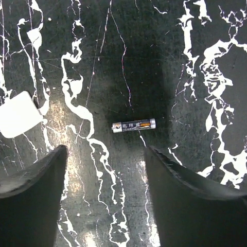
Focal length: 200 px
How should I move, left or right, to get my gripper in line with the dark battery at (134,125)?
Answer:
Hmm, right.
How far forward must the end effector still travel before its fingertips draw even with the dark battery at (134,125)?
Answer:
4.9 cm more.
